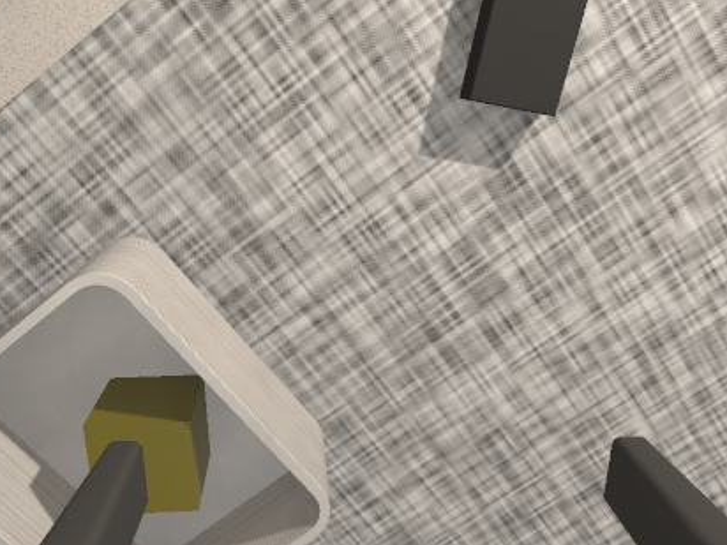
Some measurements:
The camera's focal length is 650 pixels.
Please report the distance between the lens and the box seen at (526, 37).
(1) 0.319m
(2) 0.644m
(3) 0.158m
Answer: (1)
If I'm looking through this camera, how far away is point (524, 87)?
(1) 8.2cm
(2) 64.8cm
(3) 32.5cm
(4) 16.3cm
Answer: (3)
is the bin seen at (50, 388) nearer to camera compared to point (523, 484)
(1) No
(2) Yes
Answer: (2)
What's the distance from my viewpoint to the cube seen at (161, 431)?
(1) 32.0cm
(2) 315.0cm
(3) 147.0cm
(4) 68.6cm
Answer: (1)
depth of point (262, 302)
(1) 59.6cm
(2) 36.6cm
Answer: (2)
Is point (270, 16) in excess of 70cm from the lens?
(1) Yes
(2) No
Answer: (2)
